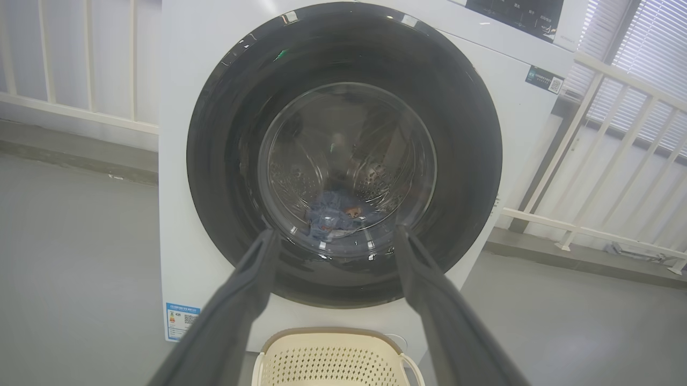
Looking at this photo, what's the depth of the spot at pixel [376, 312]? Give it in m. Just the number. 0.553
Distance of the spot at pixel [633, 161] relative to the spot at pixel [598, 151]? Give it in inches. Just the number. 8.0
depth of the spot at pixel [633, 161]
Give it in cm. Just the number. 128.9
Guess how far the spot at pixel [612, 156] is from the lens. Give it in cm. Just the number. 130.4
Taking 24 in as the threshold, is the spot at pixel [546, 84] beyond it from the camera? No.
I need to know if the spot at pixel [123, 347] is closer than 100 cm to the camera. Yes.
